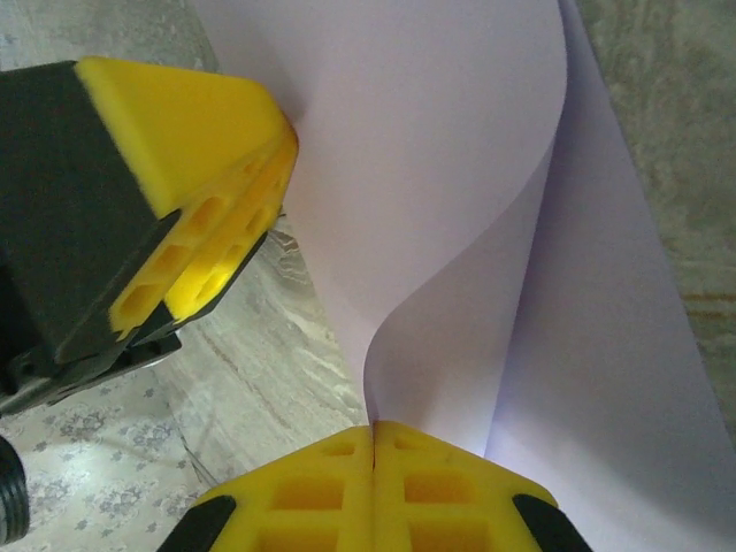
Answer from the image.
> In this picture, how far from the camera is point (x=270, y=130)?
roughly 10.3cm
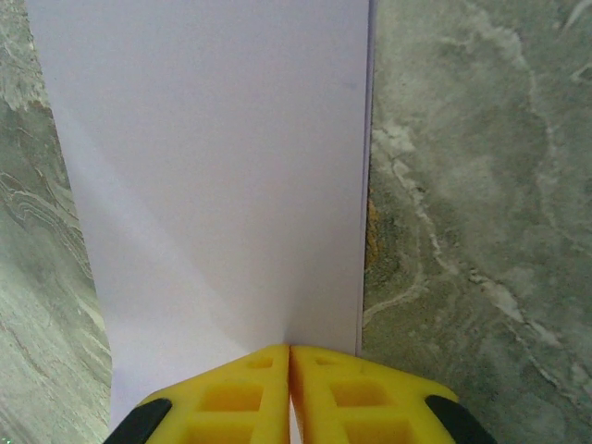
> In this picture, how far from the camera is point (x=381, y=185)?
roughly 6.6cm
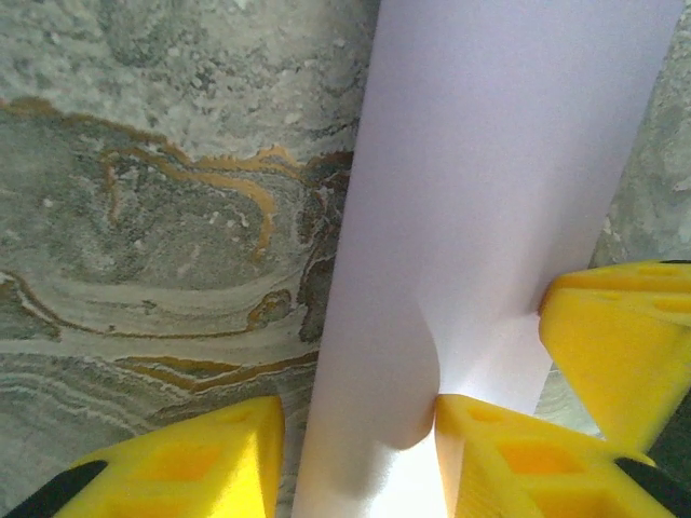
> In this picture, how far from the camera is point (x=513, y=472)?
roughly 6.0cm
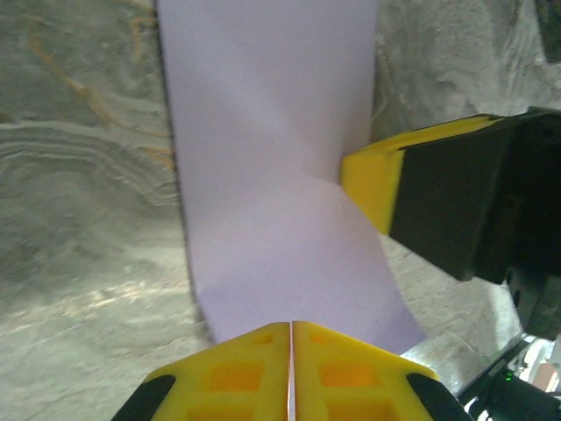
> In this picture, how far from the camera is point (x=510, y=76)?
roughly 24.8cm
